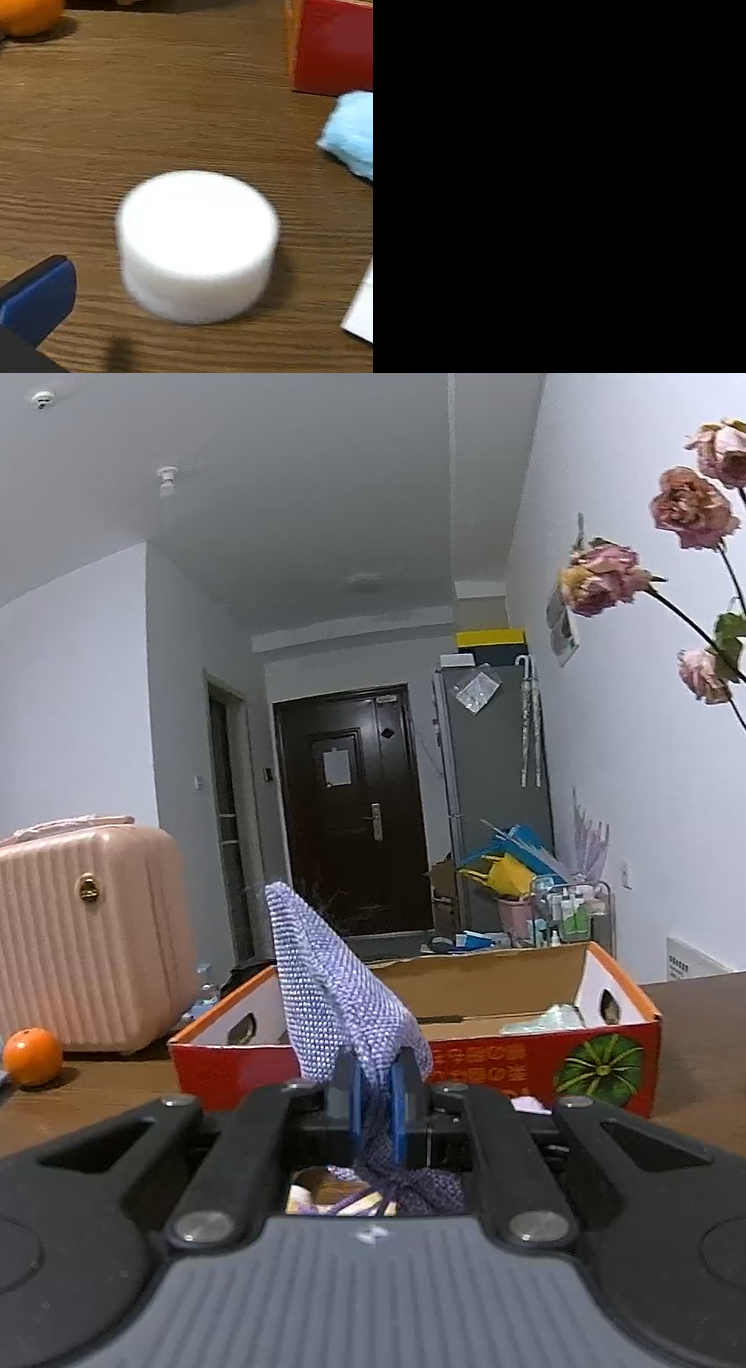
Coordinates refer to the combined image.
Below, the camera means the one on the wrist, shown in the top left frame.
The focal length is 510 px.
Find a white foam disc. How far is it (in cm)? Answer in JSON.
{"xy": [198, 242], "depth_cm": 17.4}
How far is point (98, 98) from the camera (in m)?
0.315
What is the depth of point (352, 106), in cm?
27.6
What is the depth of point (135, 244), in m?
0.171
